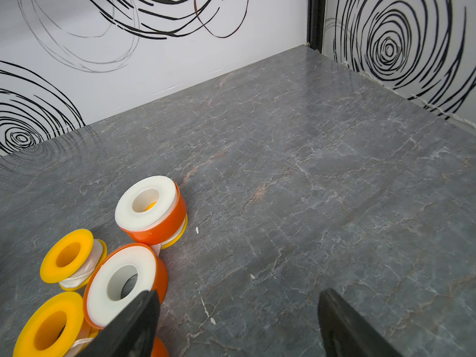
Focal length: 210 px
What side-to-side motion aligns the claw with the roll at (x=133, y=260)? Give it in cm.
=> Looks like 10.6 centimetres to the left.
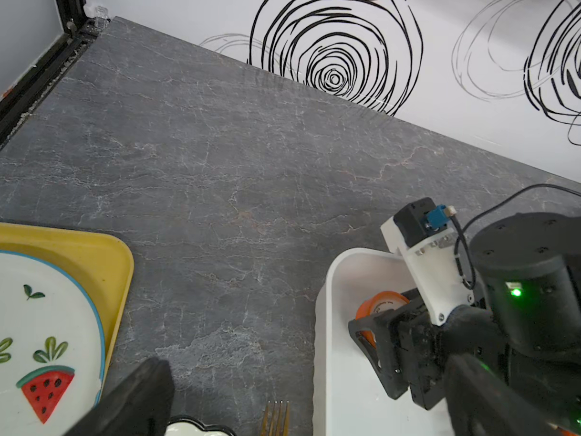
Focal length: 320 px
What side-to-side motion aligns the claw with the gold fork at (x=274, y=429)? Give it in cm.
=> Looks like 3.0 centimetres to the left.
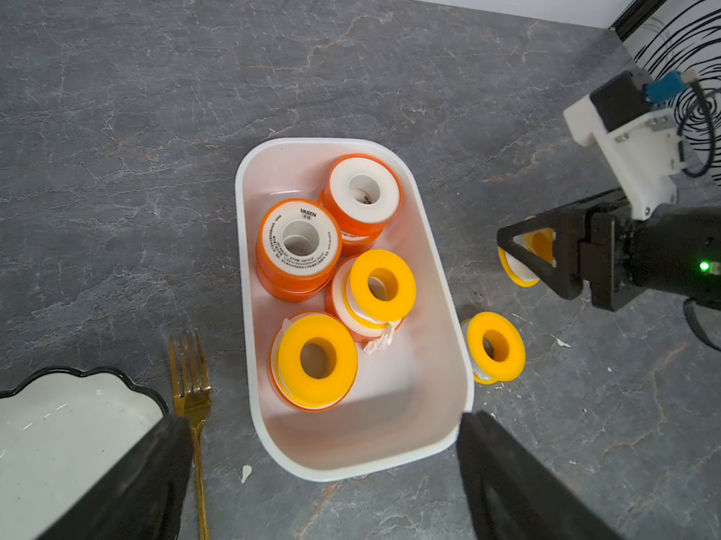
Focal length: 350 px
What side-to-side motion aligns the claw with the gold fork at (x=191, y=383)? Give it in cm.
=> Looks like 10.3 centimetres to the left.
